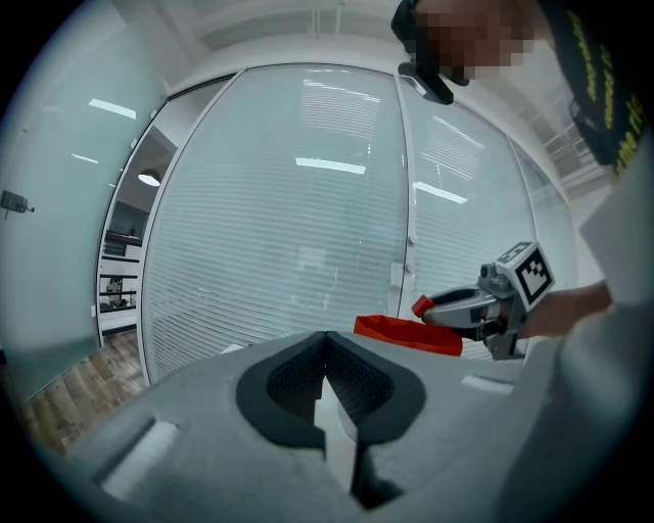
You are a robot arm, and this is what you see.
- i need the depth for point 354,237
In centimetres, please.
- It's 49.8 cm away.
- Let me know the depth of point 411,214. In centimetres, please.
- Approximately 48.8 cm.
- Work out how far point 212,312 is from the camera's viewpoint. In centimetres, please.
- 45.9 cm from the camera.
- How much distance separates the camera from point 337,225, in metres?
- That's 0.500 m.
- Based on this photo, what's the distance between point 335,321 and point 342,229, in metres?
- Around 0.301 m.
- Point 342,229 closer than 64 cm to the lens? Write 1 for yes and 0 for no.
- 1
